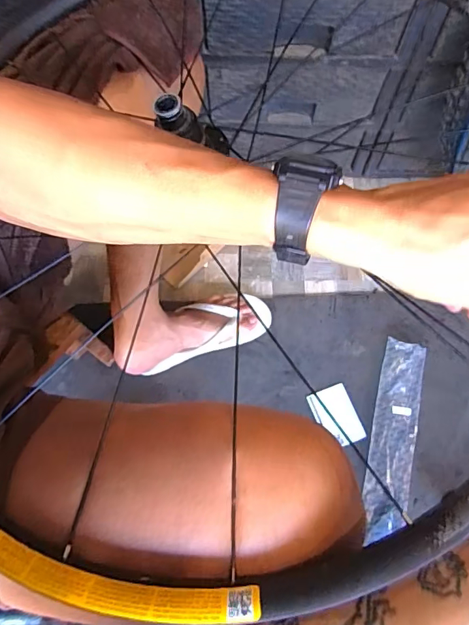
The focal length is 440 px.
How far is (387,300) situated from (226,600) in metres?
0.74

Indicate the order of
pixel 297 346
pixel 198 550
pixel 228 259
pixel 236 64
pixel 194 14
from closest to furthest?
pixel 198 550, pixel 194 14, pixel 236 64, pixel 297 346, pixel 228 259

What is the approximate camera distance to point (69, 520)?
0.31 m

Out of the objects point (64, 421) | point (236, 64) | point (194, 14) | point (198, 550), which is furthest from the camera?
point (236, 64)

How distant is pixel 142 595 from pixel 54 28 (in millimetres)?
518

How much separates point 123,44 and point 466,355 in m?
0.78

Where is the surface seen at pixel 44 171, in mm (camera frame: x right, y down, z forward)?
(-105, -80, 248)

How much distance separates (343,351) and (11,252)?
58.1 cm

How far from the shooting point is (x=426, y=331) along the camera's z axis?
2.810 feet

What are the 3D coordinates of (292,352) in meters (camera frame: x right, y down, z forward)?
(0.113, 0.071, 0.836)

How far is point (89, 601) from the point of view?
0.27m

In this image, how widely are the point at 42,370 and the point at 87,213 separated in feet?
1.37

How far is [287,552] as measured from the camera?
0.28 meters

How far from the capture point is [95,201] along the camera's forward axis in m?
0.26

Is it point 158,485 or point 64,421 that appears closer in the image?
point 158,485

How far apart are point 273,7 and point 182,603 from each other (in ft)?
2.38

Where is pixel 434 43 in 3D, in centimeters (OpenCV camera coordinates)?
(32.1, -43.5, 66.9)

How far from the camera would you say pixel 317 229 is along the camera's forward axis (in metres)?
0.23

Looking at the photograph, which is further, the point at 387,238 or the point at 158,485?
the point at 158,485

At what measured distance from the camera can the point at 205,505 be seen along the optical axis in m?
0.28

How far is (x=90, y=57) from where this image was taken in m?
0.43

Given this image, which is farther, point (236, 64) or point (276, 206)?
point (236, 64)

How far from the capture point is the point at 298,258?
250 millimetres
